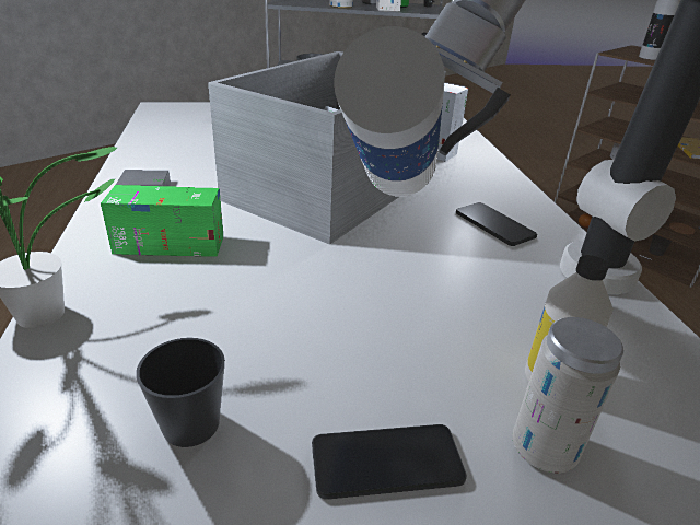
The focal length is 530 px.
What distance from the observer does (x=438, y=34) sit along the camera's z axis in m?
0.562

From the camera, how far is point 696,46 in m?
0.641

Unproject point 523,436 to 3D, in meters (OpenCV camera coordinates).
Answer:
(0.175, 0.176, 0.530)

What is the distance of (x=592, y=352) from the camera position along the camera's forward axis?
1.500ft

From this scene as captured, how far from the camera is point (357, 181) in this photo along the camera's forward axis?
35.08 inches

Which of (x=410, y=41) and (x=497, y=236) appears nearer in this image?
(x=410, y=41)

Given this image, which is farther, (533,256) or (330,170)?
(533,256)

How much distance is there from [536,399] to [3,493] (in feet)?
1.648

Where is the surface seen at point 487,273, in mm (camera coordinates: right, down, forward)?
(218, 18, 835)

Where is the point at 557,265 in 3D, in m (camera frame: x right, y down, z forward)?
(0.342, 0.005, 0.868)

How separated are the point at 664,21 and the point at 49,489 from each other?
7.345 feet

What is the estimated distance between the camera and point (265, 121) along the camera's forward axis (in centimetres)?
85.0

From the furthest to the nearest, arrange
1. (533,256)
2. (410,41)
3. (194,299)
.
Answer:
(533,256) > (194,299) > (410,41)

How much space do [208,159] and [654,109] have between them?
33.98 inches

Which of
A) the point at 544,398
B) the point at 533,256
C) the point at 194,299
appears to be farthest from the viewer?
the point at 533,256

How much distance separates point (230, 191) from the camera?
0.974m

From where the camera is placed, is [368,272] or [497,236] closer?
[368,272]

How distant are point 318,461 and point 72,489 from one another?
230 millimetres

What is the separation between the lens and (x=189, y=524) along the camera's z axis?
1.534 feet

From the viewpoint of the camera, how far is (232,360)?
64.4cm

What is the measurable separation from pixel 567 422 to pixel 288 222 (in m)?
0.576

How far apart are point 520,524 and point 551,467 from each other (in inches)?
2.71

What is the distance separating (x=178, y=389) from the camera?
1.857ft
